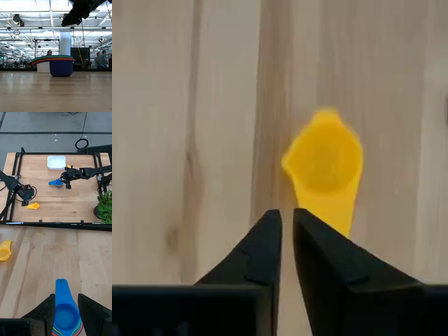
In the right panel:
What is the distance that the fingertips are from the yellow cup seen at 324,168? 10.6 cm
